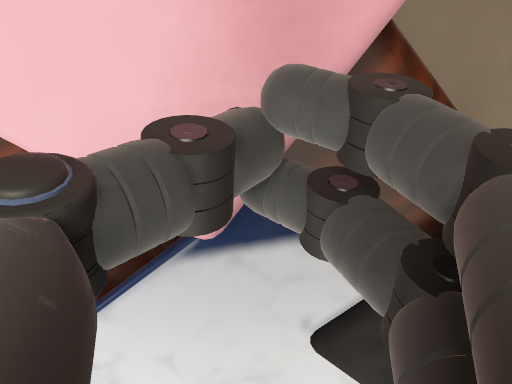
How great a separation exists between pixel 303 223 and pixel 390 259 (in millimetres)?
34

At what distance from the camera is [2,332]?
0.064m

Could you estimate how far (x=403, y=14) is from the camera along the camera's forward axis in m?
0.893

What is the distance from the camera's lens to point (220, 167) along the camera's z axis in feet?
0.389

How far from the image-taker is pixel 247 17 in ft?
0.544

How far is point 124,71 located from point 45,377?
0.441 feet

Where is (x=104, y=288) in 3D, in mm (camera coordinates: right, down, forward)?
(-84, 54, 267)

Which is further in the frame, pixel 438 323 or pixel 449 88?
pixel 449 88

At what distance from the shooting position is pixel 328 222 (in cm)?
13.1

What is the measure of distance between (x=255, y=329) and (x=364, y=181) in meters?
0.150

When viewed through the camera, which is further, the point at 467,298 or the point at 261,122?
the point at 261,122

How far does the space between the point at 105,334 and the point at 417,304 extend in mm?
212

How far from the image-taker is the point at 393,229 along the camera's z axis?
4.71 inches

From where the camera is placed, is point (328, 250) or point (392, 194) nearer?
point (328, 250)

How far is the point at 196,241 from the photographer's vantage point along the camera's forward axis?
0.232 metres

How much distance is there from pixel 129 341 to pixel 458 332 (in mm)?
218

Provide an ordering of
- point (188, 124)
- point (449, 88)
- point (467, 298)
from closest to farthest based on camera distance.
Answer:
point (467, 298), point (188, 124), point (449, 88)

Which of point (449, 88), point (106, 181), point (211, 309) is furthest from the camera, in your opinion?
point (449, 88)

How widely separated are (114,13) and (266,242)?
0.121 meters

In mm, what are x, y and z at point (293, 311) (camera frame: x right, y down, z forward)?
(20, 64, 256)

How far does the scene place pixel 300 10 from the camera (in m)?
0.164

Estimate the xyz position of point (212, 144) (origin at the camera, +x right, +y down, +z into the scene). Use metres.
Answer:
(-0.011, -0.012, 0.118)

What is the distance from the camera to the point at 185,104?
0.601 feet
